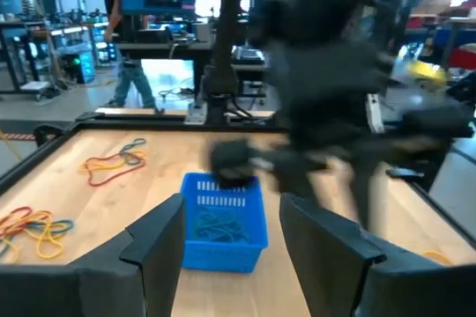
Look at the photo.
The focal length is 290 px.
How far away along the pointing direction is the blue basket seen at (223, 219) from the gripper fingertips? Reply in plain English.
275mm or so.

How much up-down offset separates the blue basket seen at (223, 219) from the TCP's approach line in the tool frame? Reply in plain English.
Estimate: 172mm down.

